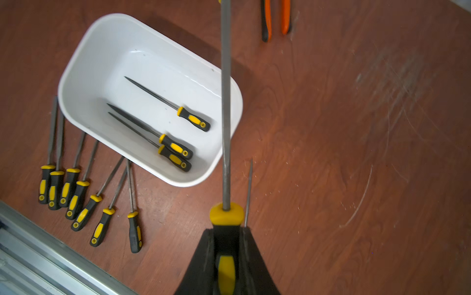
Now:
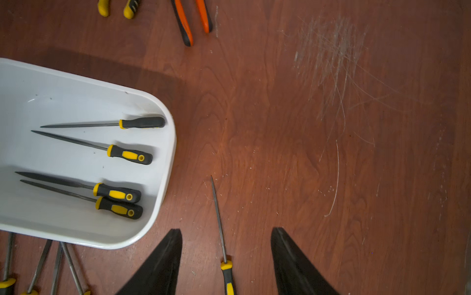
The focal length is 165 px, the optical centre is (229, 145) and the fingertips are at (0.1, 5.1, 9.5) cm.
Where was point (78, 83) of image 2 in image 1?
[177, 50]
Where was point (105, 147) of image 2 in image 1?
[176, 107]
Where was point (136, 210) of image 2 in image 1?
[187, 165]
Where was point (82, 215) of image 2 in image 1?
[147, 154]
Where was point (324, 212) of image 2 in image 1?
[341, 222]
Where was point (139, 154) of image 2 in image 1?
[202, 121]
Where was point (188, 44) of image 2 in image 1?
[265, 40]
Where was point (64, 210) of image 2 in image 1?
[135, 145]
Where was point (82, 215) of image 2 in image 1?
[147, 153]
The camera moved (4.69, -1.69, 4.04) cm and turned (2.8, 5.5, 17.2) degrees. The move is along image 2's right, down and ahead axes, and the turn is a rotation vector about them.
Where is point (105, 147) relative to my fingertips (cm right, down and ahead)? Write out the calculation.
Same point in image 1: (176, 107)
Lens distortion: small
With the camera's turn undone = (176, 107) rotated by (-2.8, -5.5, -17.2) degrees = (151, 134)
Disparity in x = 151 - 105 = 46 px
Pixels from centre = 151 - 229 = -78 px
Depth = (focal length · move right - pixels from centre · move ahead) / disparity = (165 · 4.69 - (-78) · 4.04) / 46 = (773.85 - (-315.12)) / 46 = 1088.97 / 46 = 23.7 cm
Right of the camera = (x - centre x) · depth / focal length = (105 - 229) · 23.7 / 165 = -17.8 cm
Down from the camera = (y - centre y) · depth / focal length = (147 - 145) · 23.7 / 165 = 0.3 cm
Offset = (right, down, depth) - fingertips = (-17.8, 0.3, 23.7) - (0.1, 5.1, 9.5) = (-17.9, -4.8, 14.2) cm
Between the fingers? no
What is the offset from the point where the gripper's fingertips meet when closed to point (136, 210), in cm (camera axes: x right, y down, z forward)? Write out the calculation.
Same point in image 1: (187, 165)
Lens distortion: small
With the camera's turn undone = (187, 165) rotated by (-2.8, -5.5, -17.2) degrees = (179, 188)
Disparity in x = 179 - 136 = 43 px
Pixels from centre = 179 - 229 = -50 px
Depth = (focal length · move right - pixels from centre · move ahead) / disparity = (165 · 4.69 - (-50) · 4.04) / 43 = (773.85 - (-202)) / 43 = 975.85 / 43 = 22.7 cm
Right of the camera ≈ -12.7 cm
Down from the camera ≈ 8.3 cm
Offset = (right, down, depth) - fingertips = (-12.7, 8.3, 22.7) - (0.1, 5.1, 9.5) = (-12.8, 3.2, 13.2) cm
Between the fingers? no
